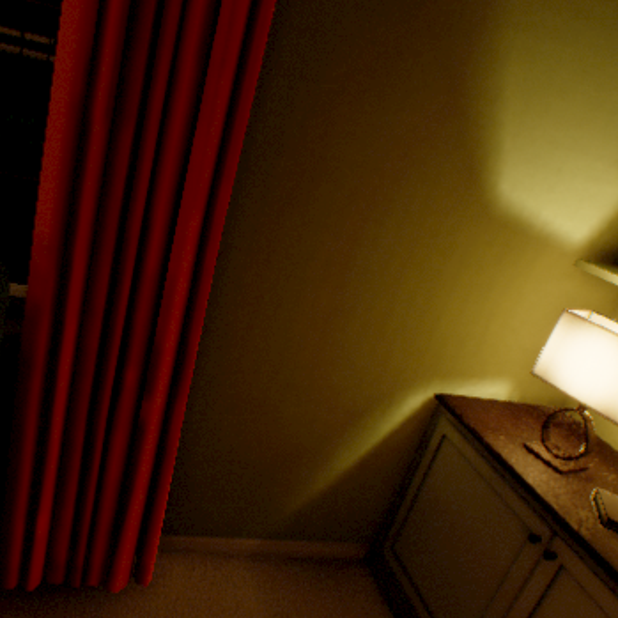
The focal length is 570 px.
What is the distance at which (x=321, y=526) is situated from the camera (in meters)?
2.16

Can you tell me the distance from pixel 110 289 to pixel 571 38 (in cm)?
139

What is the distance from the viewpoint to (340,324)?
5.97 feet

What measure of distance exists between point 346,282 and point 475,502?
0.79m

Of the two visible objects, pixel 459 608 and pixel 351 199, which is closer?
pixel 351 199

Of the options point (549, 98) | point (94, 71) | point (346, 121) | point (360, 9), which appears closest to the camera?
point (94, 71)

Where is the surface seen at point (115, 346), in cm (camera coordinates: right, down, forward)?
(-49, 9, 137)

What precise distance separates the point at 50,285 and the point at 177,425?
0.52 m

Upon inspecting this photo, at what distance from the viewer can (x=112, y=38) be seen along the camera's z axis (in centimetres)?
111

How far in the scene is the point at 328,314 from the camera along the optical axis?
1.79 metres

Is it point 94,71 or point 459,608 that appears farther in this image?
point 459,608

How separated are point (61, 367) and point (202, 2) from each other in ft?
2.90

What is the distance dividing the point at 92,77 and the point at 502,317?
58.0 inches

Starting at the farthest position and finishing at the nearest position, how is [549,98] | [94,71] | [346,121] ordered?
[549,98] > [346,121] > [94,71]

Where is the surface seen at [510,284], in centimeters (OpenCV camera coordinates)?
(62, -8, 197)

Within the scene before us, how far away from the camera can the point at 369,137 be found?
1603 mm

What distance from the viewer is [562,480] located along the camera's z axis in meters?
1.74

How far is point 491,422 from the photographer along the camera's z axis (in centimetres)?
196

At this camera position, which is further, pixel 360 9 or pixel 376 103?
pixel 376 103

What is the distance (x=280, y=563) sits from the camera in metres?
2.12

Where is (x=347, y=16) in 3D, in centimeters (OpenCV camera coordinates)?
(8, -72, 146)

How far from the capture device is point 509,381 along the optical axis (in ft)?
7.03

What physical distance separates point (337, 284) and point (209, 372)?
1.56ft
